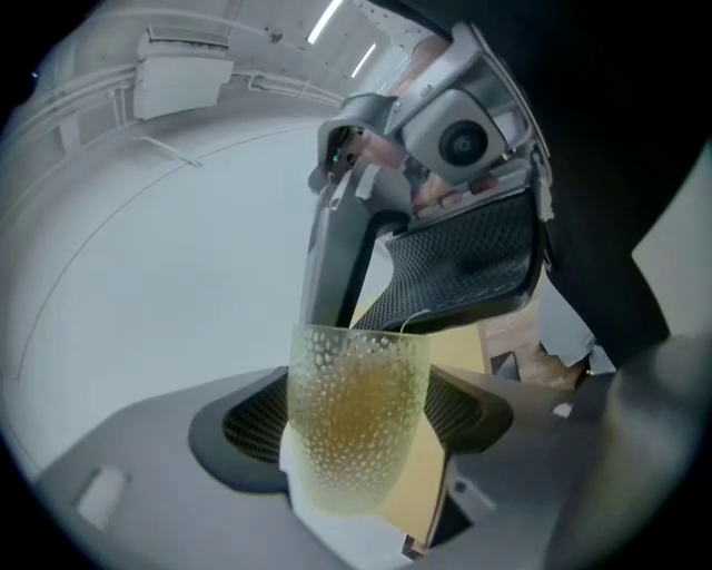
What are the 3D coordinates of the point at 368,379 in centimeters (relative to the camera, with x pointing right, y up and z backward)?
(0.6, -4.0, -6.5)

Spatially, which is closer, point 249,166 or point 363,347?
point 363,347

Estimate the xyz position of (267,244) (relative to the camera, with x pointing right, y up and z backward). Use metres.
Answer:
(-0.438, 0.196, -0.768)

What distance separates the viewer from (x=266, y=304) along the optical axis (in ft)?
2.118

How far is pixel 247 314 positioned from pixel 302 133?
2.290 meters

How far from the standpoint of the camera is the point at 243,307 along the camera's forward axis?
1.933ft

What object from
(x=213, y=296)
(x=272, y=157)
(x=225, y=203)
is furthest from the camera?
(x=272, y=157)

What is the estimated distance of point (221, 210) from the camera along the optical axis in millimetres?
699

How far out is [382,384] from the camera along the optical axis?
0.216 ft

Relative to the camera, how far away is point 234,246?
0.668 metres

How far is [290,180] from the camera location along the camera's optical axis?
1.080 meters

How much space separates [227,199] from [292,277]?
0.604 m

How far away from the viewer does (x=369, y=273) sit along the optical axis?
1.032 metres

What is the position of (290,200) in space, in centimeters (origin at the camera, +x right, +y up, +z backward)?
(-41.9, 53.9, -98.6)

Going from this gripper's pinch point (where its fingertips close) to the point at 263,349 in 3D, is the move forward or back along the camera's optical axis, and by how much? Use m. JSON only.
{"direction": "forward", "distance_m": 0.454}

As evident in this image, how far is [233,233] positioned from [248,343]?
527 mm

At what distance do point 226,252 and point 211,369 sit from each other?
0.489 metres

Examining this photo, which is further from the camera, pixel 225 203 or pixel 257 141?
pixel 257 141

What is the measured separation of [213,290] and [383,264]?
97.6cm

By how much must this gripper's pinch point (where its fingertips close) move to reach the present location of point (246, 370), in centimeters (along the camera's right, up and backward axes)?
(-39.7, -25.6, -38.8)

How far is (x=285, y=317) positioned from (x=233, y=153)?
1332mm

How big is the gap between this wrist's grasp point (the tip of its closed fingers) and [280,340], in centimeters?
61.3

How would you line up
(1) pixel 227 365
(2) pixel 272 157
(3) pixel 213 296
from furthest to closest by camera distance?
1. (2) pixel 272 157
2. (3) pixel 213 296
3. (1) pixel 227 365

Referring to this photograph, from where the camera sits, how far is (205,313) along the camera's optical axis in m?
0.501

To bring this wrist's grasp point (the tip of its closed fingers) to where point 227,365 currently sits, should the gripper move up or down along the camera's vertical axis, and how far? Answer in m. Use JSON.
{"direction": "down", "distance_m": 0.236}

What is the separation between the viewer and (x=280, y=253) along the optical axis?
0.786 metres
